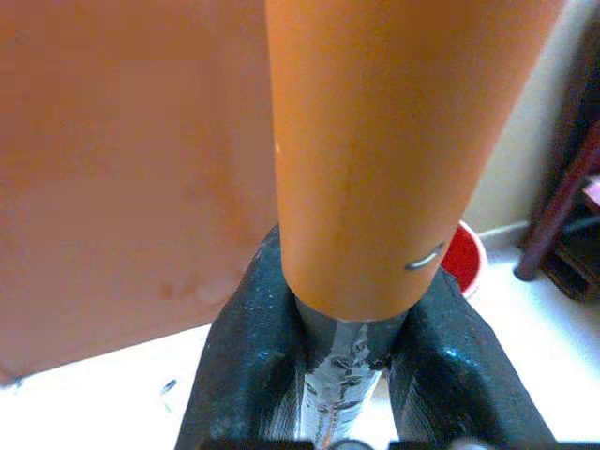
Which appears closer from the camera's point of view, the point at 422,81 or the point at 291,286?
the point at 422,81

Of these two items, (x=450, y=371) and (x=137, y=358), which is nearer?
(x=450, y=371)

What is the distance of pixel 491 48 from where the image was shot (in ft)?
0.129

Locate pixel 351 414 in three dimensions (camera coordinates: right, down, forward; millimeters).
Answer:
(12, 46, 91)

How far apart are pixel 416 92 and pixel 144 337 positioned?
95.1 centimetres

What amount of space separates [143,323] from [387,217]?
896mm

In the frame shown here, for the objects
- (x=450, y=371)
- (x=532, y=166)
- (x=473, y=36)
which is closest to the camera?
(x=473, y=36)

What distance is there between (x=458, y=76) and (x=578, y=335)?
1.007m

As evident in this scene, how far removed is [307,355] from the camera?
0.074 meters

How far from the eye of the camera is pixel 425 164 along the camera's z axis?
0.158 ft

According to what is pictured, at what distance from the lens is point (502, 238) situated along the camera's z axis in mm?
953

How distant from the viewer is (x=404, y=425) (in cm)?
7.0

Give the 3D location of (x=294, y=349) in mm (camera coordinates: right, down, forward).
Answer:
(-1, 21, 63)

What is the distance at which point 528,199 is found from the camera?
88.1 cm

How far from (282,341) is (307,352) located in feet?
0.046

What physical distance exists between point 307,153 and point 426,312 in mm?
35

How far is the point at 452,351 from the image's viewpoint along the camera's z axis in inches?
2.36

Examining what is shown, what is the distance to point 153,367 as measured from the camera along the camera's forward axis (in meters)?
0.818

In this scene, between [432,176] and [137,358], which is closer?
[432,176]

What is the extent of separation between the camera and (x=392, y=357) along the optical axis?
7.4cm

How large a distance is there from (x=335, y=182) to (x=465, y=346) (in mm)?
35

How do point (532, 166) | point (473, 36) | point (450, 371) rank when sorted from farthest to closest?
point (532, 166) → point (450, 371) → point (473, 36)

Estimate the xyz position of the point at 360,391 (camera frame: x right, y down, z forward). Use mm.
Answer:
(12, 36, 82)
